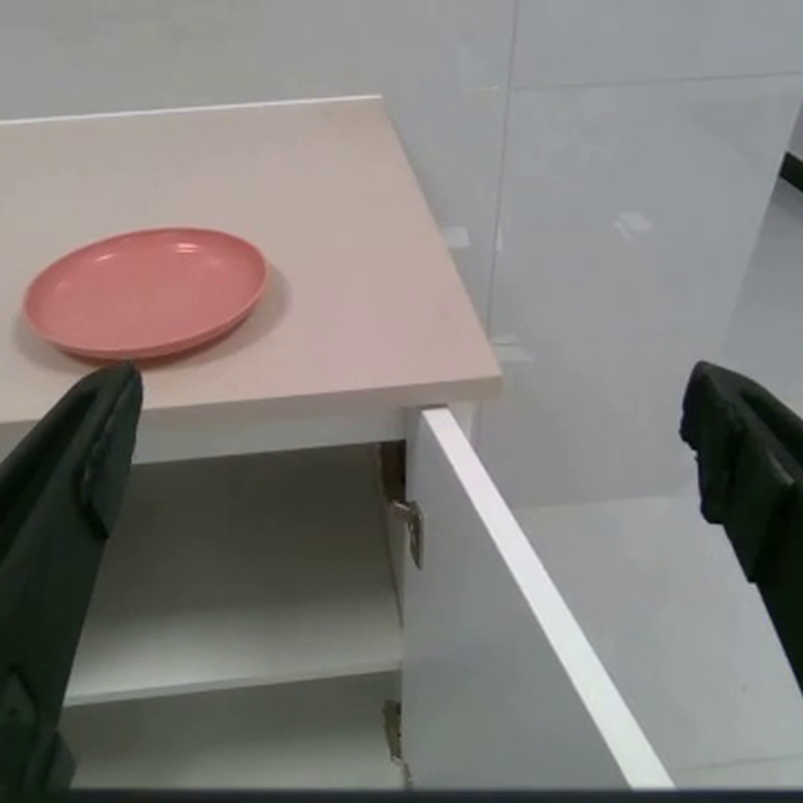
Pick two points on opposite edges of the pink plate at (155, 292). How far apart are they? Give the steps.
True size ≈ 16.4 cm
Edge pixels: (24, 305), (264, 283)
Apparent size = √((264 - 24)² + (305 - 283)²) = 241 px
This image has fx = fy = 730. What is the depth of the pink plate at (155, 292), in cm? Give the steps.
Depth = focal length · true size / apparent size = 730 · 16.4 / 241 = 49.7 cm
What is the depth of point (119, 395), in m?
0.114
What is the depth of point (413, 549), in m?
0.528
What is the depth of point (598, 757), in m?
0.305
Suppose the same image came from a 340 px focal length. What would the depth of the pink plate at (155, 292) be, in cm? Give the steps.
Depth = focal length · true size / apparent size = 340 · 16.4 / 241 = 23.1 cm
